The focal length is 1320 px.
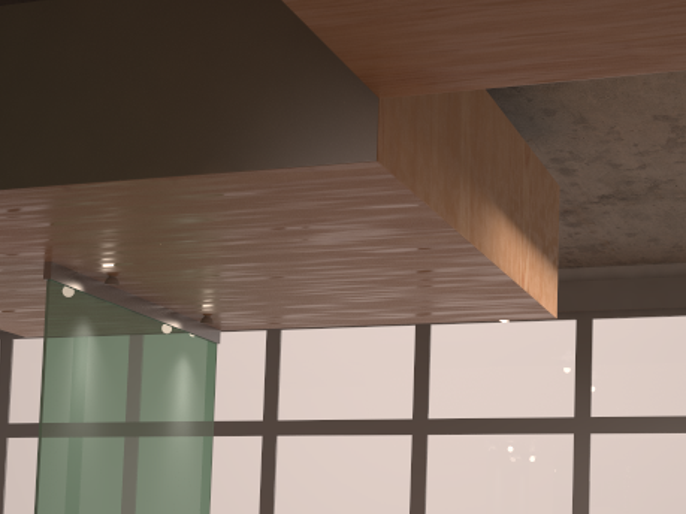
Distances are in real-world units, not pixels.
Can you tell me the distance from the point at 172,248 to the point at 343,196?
3.09ft

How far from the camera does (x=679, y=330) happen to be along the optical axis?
25.0ft

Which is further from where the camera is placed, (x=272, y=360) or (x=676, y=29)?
(x=272, y=360)

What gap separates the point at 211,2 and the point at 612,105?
78.3 inches

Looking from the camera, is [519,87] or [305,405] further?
[305,405]

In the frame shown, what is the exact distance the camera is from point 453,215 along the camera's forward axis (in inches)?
169

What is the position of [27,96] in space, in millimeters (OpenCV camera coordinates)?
(-936, -466, 4151)

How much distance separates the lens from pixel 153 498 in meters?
5.52

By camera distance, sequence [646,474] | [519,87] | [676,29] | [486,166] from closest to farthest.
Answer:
[676,29]
[486,166]
[519,87]
[646,474]

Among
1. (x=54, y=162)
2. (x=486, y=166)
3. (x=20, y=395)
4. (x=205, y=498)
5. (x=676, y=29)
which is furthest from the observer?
(x=20, y=395)

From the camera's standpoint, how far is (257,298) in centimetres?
545

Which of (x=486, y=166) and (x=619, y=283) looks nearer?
(x=486, y=166)

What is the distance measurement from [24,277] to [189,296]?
65 cm

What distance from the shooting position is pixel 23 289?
549cm

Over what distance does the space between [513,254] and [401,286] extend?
459 millimetres

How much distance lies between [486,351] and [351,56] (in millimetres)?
4804

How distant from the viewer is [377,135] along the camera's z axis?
12.1 ft

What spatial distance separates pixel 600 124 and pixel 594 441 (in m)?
2.67

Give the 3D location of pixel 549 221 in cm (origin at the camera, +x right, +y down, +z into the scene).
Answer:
(86, -14, 551)

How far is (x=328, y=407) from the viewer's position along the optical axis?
8.35m

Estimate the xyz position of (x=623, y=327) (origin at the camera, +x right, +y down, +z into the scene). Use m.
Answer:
(1.66, 0.41, 7.75)

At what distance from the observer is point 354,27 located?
3.26m

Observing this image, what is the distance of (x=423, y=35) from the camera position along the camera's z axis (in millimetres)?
3279
